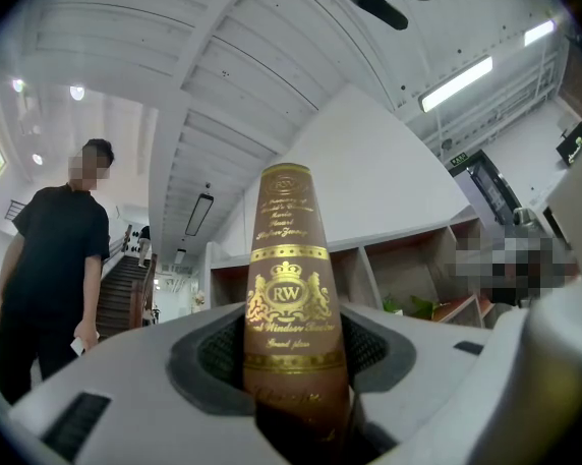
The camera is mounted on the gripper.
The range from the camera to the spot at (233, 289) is 0.38 m.
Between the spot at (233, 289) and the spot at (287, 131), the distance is 1.75 m.
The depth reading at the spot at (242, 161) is 1.81 m.
